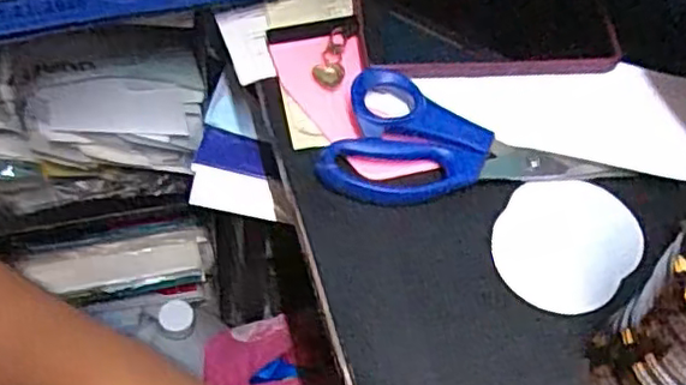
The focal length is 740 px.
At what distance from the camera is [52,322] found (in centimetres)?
31.2

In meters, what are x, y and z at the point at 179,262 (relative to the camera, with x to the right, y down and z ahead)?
(-0.208, 0.089, 0.918)

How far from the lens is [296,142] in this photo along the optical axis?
45.6 centimetres

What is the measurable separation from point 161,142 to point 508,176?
0.342 metres

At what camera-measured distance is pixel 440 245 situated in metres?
0.424

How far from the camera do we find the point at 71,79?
0.645 m

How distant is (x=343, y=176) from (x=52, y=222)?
18.65 inches

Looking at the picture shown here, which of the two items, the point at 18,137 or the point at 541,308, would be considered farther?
the point at 18,137

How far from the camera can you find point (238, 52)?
1.664 ft

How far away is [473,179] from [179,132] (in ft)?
1.059

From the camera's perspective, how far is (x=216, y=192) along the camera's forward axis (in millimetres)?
601

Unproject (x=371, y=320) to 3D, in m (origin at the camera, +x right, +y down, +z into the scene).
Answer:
(0.015, 0.071, 0.401)

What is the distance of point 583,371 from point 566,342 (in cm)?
1.8

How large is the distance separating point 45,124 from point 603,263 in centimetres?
46.5

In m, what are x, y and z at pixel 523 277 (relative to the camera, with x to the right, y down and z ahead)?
(0.101, 0.049, 0.417)

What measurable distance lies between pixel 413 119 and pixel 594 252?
0.431 feet

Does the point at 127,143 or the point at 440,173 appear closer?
the point at 440,173

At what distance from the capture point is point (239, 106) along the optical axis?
0.614 metres

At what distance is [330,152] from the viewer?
1.443ft

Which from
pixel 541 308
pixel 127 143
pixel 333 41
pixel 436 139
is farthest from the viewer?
pixel 127 143

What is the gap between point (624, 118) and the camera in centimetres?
70.7

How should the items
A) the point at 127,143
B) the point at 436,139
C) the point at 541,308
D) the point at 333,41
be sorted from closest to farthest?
1. the point at 541,308
2. the point at 436,139
3. the point at 333,41
4. the point at 127,143
